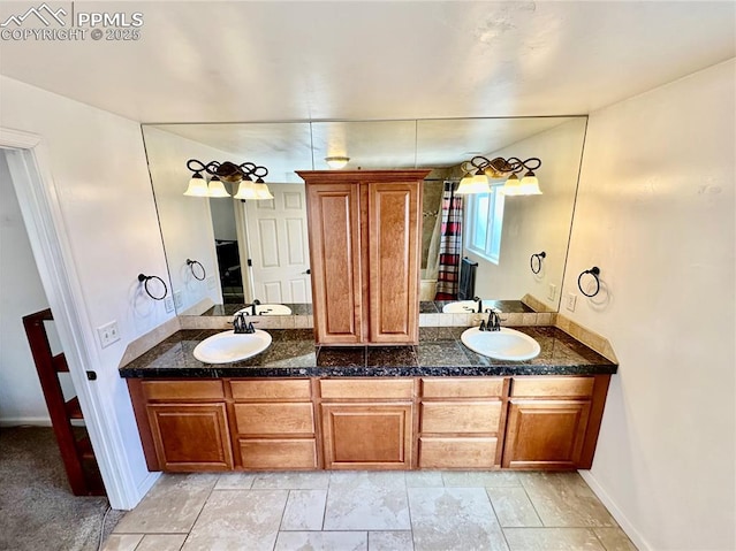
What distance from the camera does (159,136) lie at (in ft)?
6.64

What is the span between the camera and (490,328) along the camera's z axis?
215 cm

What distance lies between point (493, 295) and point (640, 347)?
91 centimetres

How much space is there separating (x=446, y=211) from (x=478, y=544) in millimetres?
1984

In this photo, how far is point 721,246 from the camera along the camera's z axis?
1179mm

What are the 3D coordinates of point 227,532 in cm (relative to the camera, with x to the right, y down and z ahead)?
(-78, 142, 166)

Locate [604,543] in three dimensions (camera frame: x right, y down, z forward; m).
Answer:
(1.23, 1.40, 1.58)

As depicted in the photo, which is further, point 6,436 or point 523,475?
point 6,436

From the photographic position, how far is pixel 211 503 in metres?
1.82

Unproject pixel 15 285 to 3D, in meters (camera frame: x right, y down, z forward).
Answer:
(-2.58, 0.08, 2.20)

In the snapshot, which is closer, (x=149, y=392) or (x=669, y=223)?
(x=669, y=223)

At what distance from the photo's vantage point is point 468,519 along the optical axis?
170 cm

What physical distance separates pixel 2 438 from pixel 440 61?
395 centimetres

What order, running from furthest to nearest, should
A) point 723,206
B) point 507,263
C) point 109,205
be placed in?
1. point 507,263
2. point 109,205
3. point 723,206

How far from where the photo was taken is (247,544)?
5.24ft

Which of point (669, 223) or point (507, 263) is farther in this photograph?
point (507, 263)

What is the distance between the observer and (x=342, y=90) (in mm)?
1446

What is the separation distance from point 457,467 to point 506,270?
1.41 metres

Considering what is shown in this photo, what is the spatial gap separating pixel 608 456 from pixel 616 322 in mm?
795

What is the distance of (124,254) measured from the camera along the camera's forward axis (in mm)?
1798

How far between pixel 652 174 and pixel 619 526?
73.9 inches

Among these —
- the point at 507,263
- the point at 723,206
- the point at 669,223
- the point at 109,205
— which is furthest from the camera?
the point at 507,263

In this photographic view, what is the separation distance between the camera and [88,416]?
65.0 inches
